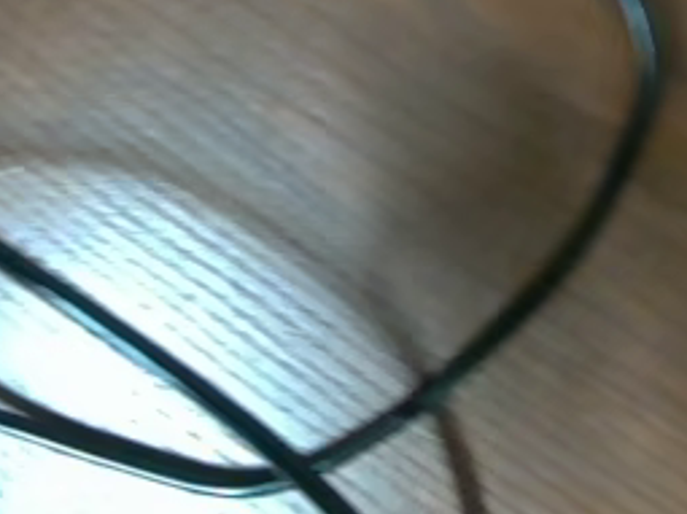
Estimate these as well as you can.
Compute the depth of the point at 136,410 in camera coordinates. Round it. 0.18 m
Would the point at 39,423 be more than 0.4 m from the camera in this shot? No
What's the camera's distance to the point at 36,380? Round it. 0.18 m
Camera-to-point at 36,493 range? Round it. 0.19 m
How far off is the point at 60,477 from the point at 136,410? Round it. 0.02 m
